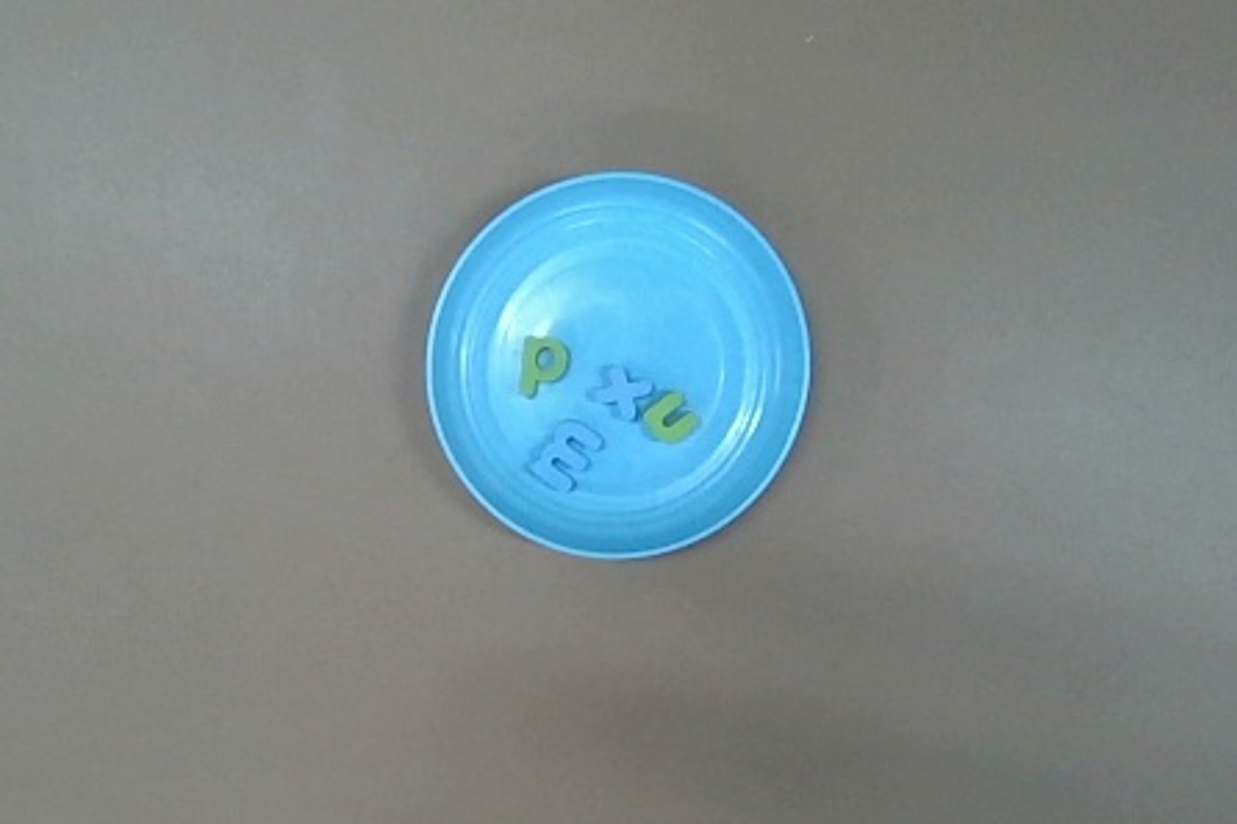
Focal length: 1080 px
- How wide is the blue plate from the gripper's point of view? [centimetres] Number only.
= 19.8
